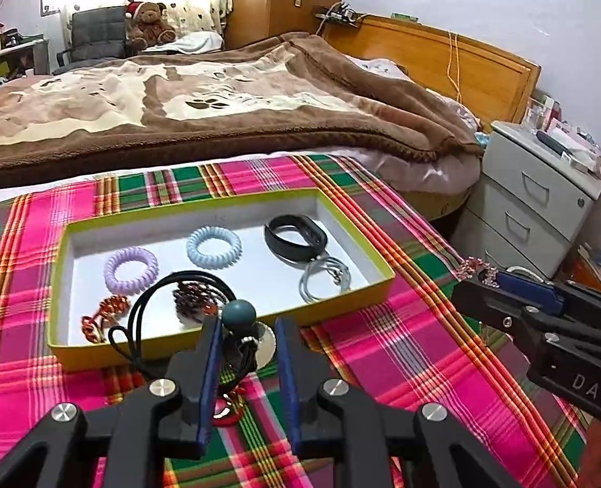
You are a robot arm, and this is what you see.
Q: Which is at a greater distance from the camera, the point at [1, 290] or the point at [177, 399]?
A: point at [1, 290]
Q: What depth would a depth sensor at the camera report for the point at [324, 221]? Use cm. Number only.
A: 36.8
Q: Nearer to camera: the point at [400, 420], or the point at [260, 273]?
A: point at [400, 420]
Q: between the point at [226, 76] and the point at [234, 42] which is further from camera
A: point at [234, 42]
